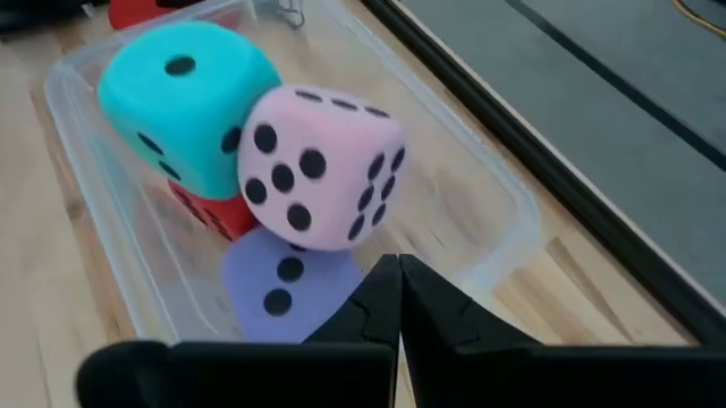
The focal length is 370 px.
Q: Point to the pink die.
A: (323, 164)
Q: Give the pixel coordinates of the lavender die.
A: (285, 285)
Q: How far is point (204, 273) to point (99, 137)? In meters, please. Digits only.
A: 0.197
